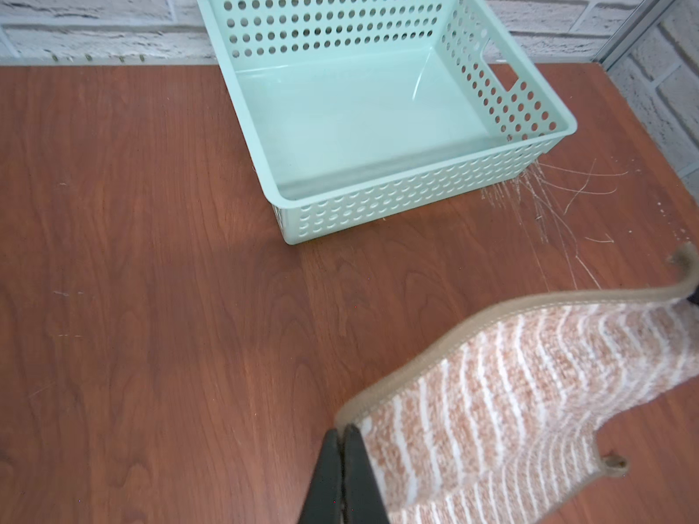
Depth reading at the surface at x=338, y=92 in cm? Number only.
38.0

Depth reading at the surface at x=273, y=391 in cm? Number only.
25.1

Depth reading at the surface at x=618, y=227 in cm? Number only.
38.7

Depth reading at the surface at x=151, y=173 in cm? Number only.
30.6

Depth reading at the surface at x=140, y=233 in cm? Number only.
28.1

